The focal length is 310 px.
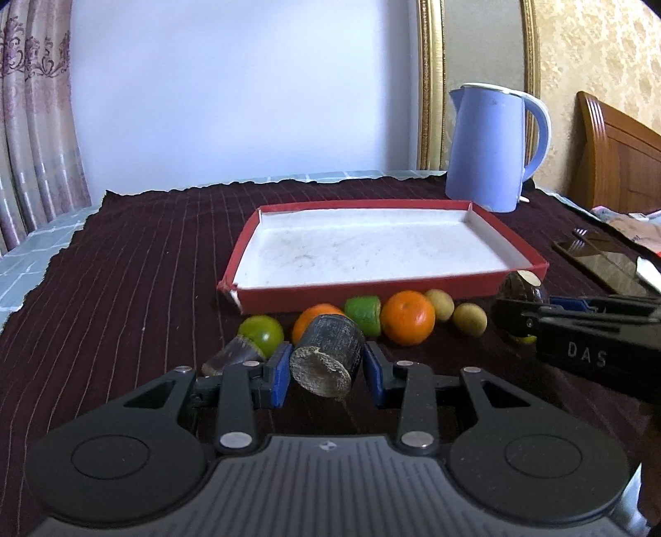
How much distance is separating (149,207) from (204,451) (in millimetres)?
625

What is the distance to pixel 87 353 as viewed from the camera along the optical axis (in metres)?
0.212

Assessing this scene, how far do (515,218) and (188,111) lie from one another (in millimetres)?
944

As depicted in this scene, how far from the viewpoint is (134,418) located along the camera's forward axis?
6.0 cm

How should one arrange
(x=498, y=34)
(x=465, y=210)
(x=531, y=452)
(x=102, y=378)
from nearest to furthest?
1. (x=531, y=452)
2. (x=102, y=378)
3. (x=465, y=210)
4. (x=498, y=34)

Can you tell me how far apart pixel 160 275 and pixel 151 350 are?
129 mm

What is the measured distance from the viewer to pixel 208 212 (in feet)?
1.636

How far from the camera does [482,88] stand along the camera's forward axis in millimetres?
409

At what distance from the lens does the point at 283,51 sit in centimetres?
73.5

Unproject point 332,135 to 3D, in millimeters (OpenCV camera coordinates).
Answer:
(17, -427, 881)

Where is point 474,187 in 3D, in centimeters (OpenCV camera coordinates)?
(26.5, -15.8, 49.5)

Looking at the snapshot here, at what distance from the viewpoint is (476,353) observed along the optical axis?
21.7 cm

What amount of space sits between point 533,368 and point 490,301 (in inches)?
3.57

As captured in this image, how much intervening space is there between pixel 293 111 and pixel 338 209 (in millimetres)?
599

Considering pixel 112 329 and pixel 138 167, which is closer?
pixel 112 329

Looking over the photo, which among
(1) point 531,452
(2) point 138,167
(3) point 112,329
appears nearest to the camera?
(1) point 531,452

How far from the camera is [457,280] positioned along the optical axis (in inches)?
10.15

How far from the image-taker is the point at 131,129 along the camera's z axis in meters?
0.817

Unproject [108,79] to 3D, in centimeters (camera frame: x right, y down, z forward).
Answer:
(-76.2, -68.0, 70.4)

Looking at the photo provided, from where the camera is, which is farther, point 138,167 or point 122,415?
point 138,167

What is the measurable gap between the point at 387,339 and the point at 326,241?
0.584 ft

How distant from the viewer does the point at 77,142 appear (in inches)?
31.65

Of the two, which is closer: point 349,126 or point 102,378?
point 102,378
